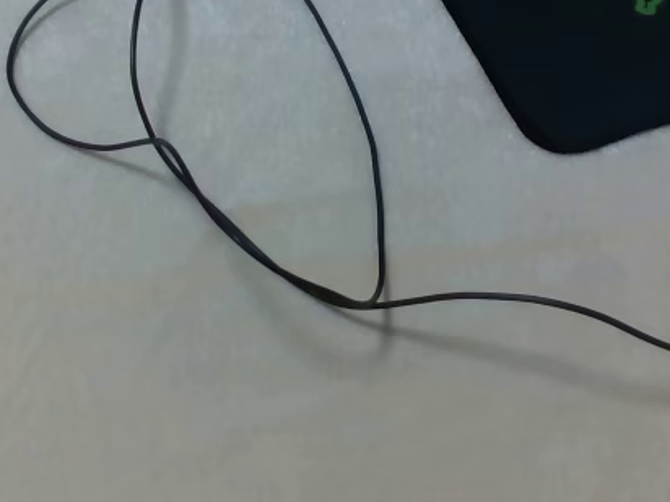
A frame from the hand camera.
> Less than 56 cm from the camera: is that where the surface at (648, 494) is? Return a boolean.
true
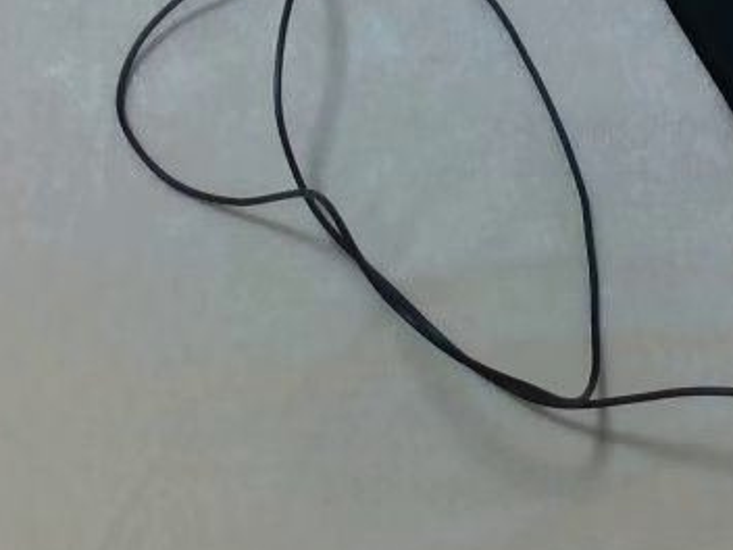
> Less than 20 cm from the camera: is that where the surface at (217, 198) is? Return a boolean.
false
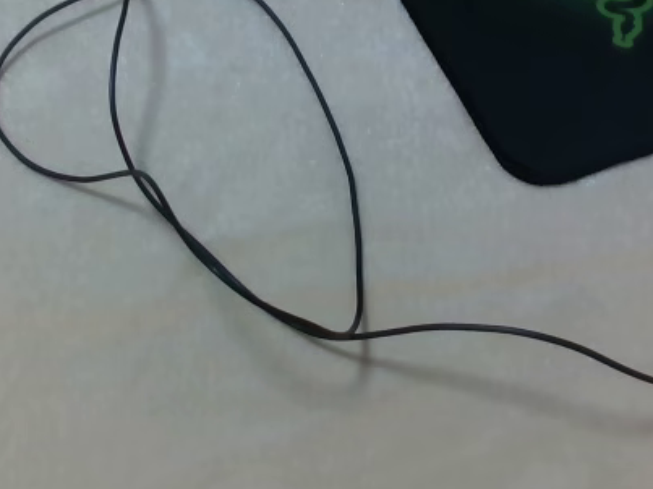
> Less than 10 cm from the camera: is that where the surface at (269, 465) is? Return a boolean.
false
